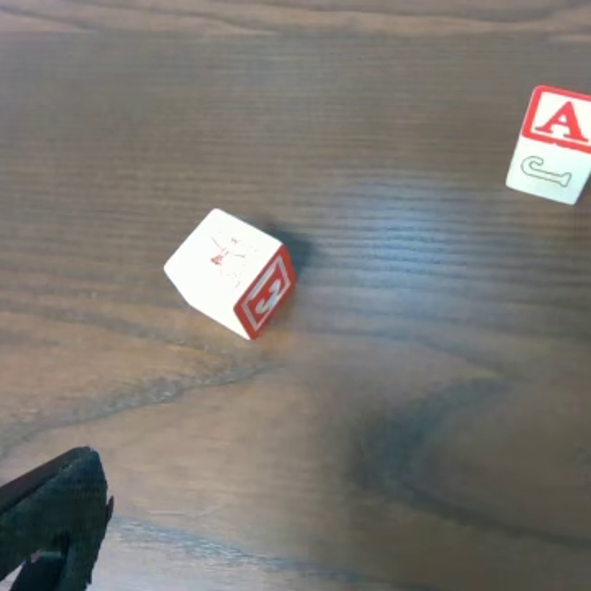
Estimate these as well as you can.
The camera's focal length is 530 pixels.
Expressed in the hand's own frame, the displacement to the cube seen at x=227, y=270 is 0.04 m to the left, 0.00 m up and 0.09 m forward.
